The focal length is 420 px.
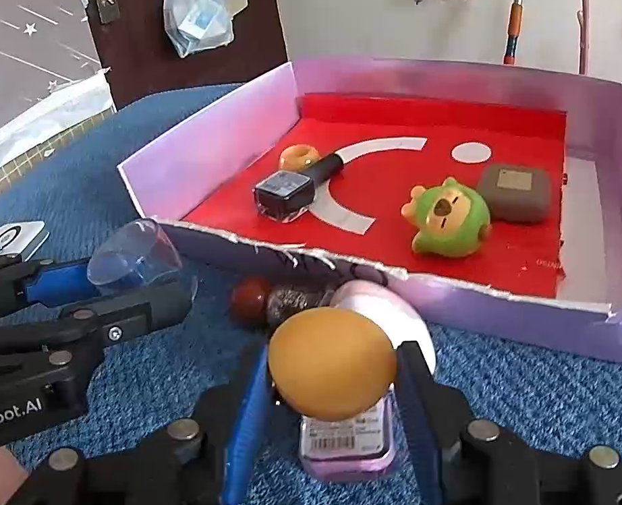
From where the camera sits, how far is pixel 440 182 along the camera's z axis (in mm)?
289

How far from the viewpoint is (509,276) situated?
203mm

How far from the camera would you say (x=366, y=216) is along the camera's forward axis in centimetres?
27.3

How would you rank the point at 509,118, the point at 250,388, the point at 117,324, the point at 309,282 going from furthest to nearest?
the point at 509,118
the point at 309,282
the point at 117,324
the point at 250,388

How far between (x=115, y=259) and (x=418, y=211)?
0.156m

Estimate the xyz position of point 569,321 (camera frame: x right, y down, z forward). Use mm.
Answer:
(104, 28, 143)

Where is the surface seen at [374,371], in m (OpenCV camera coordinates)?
(0.017, 0.033, 0.109)

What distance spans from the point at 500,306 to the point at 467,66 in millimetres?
235

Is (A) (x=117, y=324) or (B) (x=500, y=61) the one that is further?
(B) (x=500, y=61)

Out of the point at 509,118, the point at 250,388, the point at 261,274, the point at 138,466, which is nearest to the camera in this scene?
the point at 138,466

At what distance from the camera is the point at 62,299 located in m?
0.163

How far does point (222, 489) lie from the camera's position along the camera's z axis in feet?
0.217

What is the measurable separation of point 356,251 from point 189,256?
0.366 feet

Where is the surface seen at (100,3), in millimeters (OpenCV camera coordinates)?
(-512, -593, 767)

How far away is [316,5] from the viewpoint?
130.3cm

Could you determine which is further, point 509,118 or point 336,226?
point 509,118

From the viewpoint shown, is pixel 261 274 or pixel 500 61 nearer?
pixel 261 274

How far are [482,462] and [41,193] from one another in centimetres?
55.2

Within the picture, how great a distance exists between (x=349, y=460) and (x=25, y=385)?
10.8 centimetres

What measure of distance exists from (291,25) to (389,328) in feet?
5.046

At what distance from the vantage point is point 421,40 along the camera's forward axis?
1.218 metres

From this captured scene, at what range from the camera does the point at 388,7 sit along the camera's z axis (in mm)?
1194

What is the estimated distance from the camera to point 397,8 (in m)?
1.181
